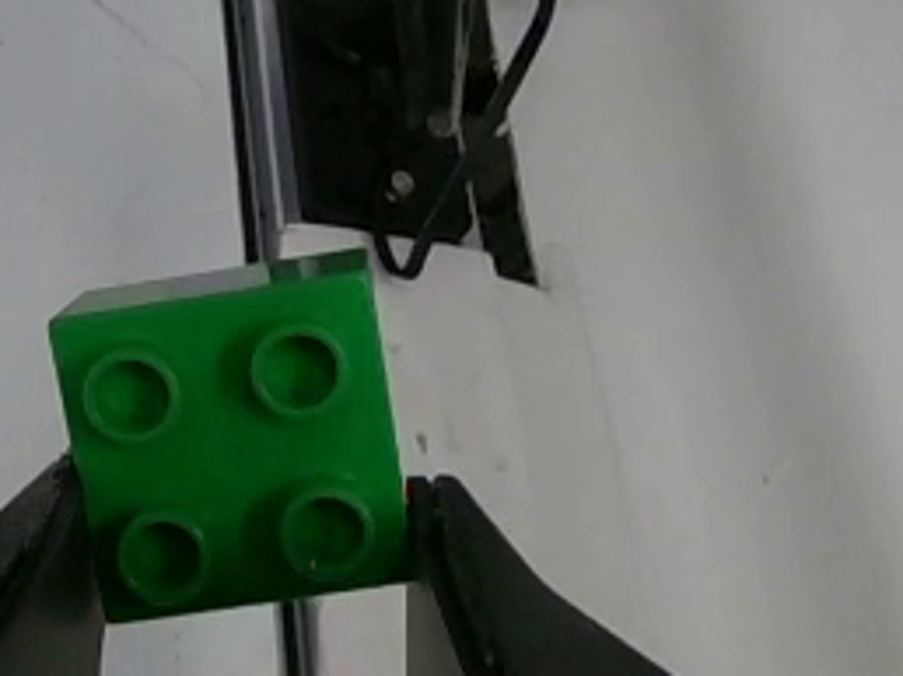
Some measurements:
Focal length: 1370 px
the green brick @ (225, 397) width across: 3.1 cm.
